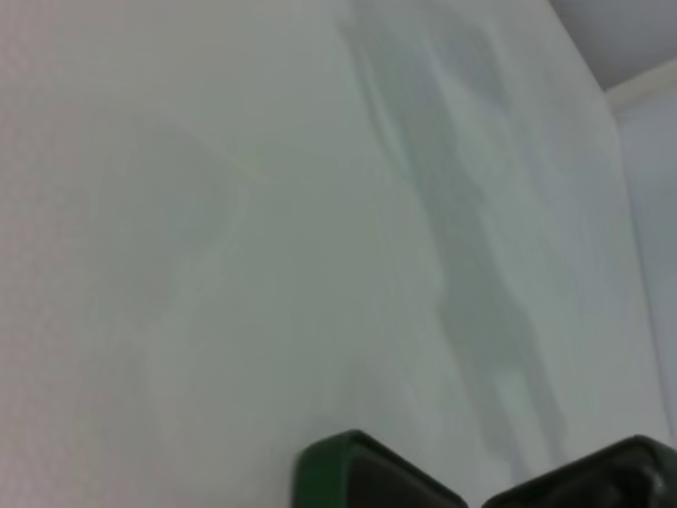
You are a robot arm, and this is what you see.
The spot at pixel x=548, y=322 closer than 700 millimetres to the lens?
Yes

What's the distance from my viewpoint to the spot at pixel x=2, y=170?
171 millimetres

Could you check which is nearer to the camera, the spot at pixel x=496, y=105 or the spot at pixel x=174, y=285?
The spot at pixel x=174, y=285

